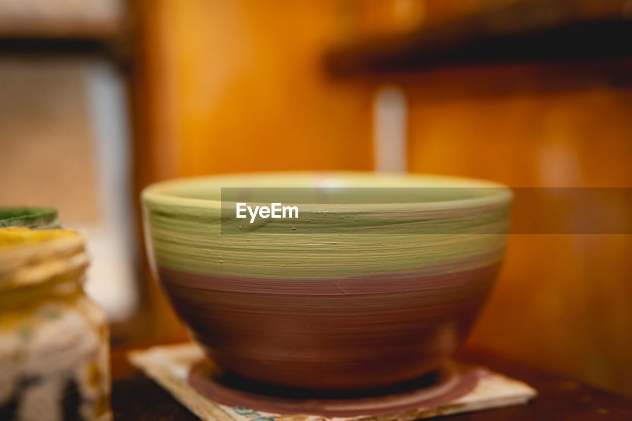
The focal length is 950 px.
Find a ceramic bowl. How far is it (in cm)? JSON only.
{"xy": [329, 274], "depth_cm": 32.0}
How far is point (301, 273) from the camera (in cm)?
32.1
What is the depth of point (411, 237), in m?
0.323
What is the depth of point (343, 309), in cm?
32.2
